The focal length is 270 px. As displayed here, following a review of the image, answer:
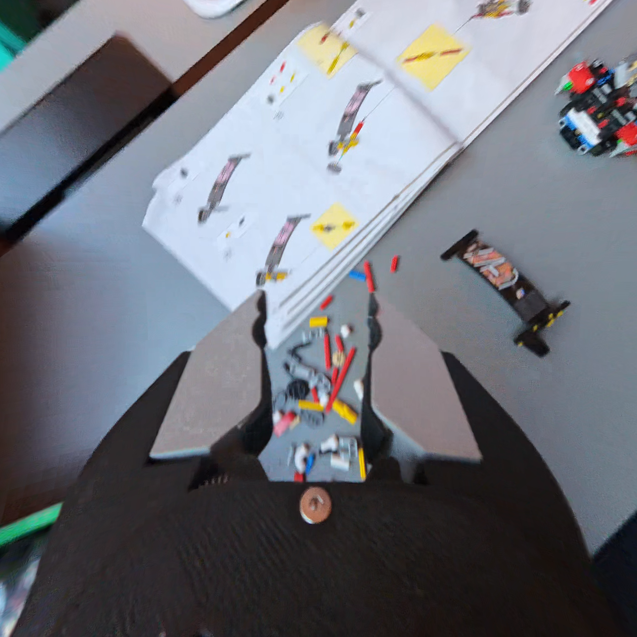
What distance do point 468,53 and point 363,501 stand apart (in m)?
0.397

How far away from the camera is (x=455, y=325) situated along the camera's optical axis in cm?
24.8

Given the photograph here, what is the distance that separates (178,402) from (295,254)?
20.2 centimetres

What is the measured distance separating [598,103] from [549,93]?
0.172 feet

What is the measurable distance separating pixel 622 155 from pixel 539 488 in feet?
1.202

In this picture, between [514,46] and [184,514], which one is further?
[514,46]

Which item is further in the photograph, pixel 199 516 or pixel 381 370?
pixel 381 370

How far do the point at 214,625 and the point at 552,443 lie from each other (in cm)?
30.1

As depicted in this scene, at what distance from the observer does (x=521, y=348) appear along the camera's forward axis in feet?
0.796

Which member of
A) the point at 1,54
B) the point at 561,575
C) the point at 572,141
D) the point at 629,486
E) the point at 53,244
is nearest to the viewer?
the point at 561,575

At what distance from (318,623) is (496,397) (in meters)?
0.260

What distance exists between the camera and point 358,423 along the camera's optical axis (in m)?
0.244

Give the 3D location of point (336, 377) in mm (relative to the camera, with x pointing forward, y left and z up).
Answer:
(248, -17, -55)

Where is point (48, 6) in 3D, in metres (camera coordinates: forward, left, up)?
(1.094, 1.106, 1.279)

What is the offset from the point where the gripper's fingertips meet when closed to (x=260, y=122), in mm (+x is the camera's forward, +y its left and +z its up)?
(114, 57, 180)

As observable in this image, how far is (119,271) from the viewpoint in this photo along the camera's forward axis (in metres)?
0.270

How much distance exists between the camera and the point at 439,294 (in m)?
0.252

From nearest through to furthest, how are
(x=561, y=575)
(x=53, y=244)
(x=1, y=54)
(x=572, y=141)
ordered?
1. (x=561, y=575)
2. (x=572, y=141)
3. (x=53, y=244)
4. (x=1, y=54)

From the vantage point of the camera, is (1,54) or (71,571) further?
(1,54)

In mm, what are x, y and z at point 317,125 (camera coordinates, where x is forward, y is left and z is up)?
(262, 1, 189)

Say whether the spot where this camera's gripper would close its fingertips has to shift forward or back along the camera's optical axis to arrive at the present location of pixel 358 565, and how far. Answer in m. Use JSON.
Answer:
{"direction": "back", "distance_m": 0.110}

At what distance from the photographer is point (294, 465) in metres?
0.243

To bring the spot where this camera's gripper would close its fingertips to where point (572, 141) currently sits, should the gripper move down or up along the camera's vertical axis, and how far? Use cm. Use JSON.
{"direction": "up", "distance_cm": 15.2}

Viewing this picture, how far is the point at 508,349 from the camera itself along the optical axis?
0.243m

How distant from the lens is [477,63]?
0.267 metres

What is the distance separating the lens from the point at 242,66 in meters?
0.285

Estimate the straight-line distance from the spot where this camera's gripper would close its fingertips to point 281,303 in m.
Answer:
0.107
